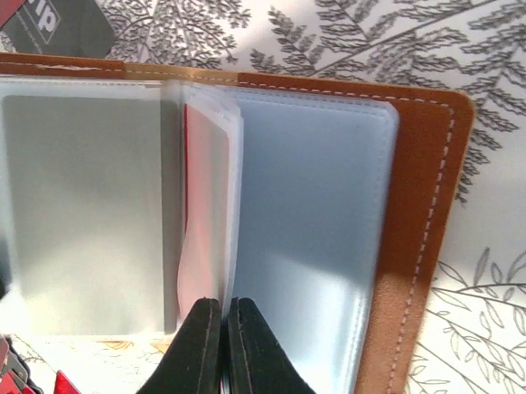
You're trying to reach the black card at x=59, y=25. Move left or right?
left
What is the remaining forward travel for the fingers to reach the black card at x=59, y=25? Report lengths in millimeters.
94 millimeters
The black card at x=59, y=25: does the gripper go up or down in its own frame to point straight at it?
up
